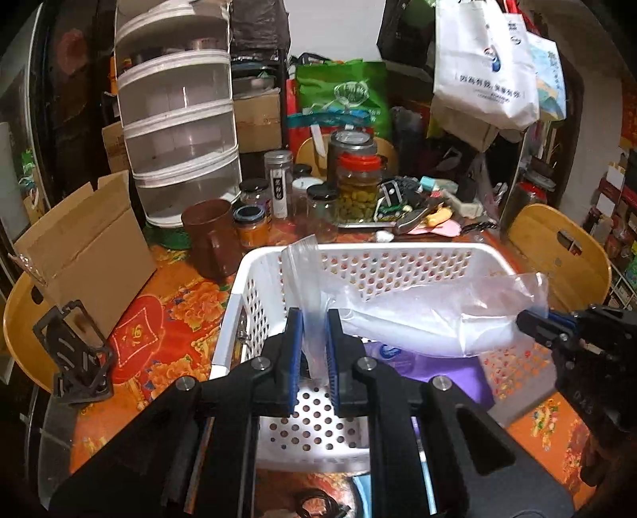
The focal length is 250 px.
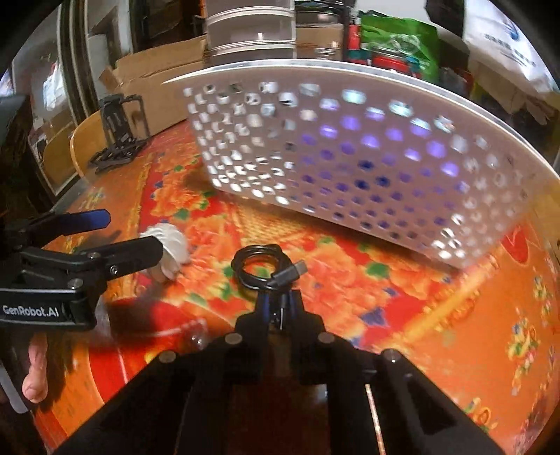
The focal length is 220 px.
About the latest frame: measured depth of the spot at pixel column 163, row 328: 13 centimetres.
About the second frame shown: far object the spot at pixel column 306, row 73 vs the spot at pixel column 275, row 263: The spot at pixel column 275, row 263.
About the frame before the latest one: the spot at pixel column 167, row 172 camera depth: 36 centimetres.
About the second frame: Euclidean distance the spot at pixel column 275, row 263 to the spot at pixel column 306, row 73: 13 centimetres.
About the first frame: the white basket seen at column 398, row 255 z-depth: 26 centimetres.
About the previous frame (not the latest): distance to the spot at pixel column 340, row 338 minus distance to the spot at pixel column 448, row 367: -8 centimetres.
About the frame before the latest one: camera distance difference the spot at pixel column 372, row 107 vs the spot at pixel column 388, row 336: 67 centimetres.
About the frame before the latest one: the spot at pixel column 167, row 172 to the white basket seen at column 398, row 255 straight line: 39 centimetres.
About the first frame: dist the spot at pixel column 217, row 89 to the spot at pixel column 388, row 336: 46 centimetres.
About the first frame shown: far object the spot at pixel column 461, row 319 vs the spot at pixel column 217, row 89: The spot at pixel column 217, row 89.
